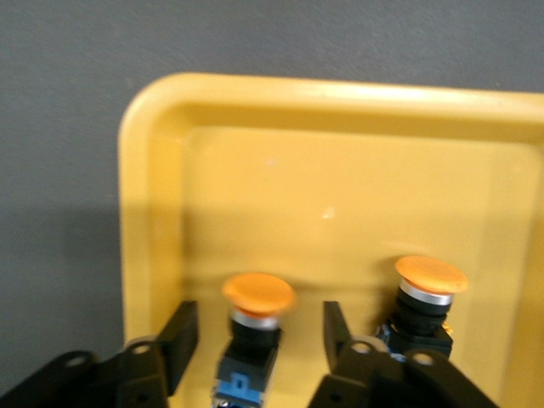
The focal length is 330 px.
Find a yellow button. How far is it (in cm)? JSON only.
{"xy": [259, 295], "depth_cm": 18.4}
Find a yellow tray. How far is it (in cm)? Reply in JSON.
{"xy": [310, 183], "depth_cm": 19.8}
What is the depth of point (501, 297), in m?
0.21
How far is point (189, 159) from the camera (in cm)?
19.4
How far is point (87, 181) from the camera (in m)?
0.20
